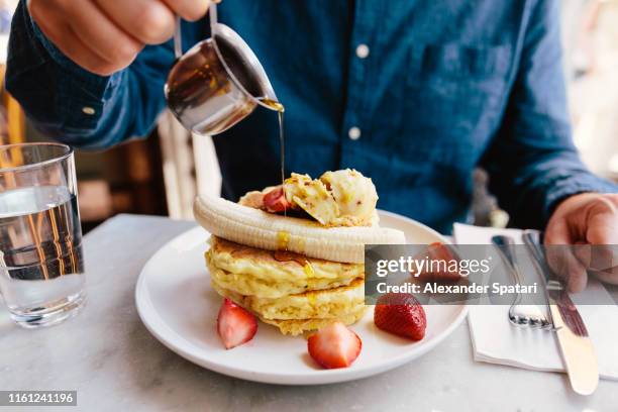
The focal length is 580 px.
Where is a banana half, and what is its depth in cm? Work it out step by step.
Position in the image: (288, 232)
Edges: (195, 214), (403, 242)
Size in the image = √((403 - 195)² + (242 - 214)²) = 210 px
True size ≈ 17.5 cm
Depth = focal length · true size / size in the image = 580 · 17.5 / 210 = 48.3 cm
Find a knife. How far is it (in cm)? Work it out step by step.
Position in the image: (565, 323)
Edges: (531, 230), (592, 392)
Size in the image = √((592 - 531)² + (392 - 230)²) = 173 px
True size ≈ 13.6 cm
Depth = focal length · true size / size in the image = 580 · 13.6 / 173 = 45.6 cm
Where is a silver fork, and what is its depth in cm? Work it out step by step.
Position in the image: (516, 306)
Edges: (499, 235), (534, 328)
Size in the image = √((534 - 499)² + (328 - 235)²) = 99 px
True size ≈ 8.4 cm
Depth = focal length · true size / size in the image = 580 · 8.4 / 99 = 49.2 cm
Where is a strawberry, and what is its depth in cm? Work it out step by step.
Position in the image: (334, 345)
Edges: (307, 346), (362, 345)
Size in the image = √((362 - 307)² + (346 - 345)²) = 55 px
True size ≈ 4.0 cm
Depth = focal length · true size / size in the image = 580 · 4.0 / 55 = 42.2 cm
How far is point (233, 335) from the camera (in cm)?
44.6
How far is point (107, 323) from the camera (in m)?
0.498
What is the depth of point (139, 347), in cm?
46.7
